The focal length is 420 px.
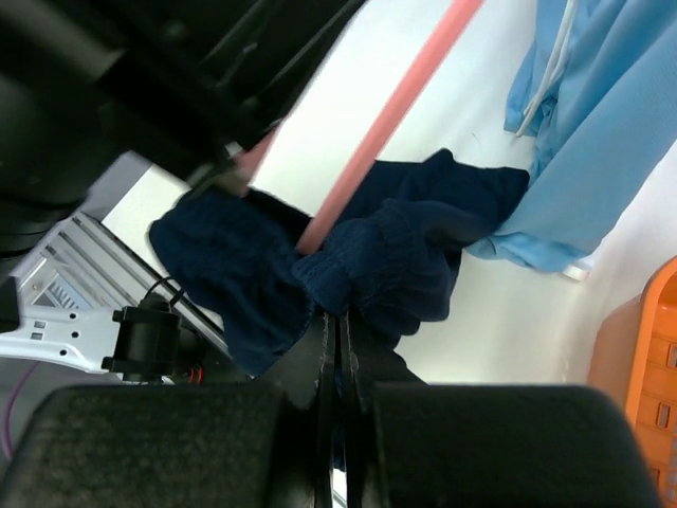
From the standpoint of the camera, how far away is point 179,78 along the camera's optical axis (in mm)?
109

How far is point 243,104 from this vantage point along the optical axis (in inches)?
5.00

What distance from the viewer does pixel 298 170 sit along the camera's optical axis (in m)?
0.617

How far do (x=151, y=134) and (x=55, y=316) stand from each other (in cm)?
36.9

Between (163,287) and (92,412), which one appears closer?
(92,412)

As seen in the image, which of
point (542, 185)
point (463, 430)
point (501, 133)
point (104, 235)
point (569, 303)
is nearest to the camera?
point (463, 430)

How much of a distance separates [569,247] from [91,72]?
0.475m

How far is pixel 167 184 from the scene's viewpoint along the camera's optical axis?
651 millimetres

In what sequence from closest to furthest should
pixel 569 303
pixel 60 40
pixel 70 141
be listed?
pixel 60 40, pixel 70 141, pixel 569 303

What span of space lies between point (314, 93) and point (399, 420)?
68.3 cm

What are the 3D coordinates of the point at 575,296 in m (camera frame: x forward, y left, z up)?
(0.492, -0.279, -0.046)

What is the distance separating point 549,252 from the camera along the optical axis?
0.473m

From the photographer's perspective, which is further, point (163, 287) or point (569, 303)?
point (163, 287)

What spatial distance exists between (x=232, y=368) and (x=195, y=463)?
53.4 centimetres

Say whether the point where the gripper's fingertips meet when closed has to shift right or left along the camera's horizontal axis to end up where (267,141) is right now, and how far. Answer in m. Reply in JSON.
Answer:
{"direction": "left", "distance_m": 0.025}

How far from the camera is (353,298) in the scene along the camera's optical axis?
0.147 m

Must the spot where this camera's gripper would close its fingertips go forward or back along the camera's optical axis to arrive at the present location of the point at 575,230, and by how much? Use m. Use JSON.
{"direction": "forward", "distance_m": 0.243}

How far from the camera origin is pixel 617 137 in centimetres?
27.1

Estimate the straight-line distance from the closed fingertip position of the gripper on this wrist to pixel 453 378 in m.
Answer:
0.384

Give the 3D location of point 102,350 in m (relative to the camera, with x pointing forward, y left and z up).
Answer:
(0.401, 0.235, -0.090)

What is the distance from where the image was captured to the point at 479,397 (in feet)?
0.110

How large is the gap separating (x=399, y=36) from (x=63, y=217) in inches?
25.94

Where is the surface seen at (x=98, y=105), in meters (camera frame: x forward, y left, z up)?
(0.096, 0.057, 0.036)

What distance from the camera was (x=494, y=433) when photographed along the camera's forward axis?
0.032 meters

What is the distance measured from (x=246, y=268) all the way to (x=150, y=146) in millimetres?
80

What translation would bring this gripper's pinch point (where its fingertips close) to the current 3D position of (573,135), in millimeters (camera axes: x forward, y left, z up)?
(158, -175, 111)
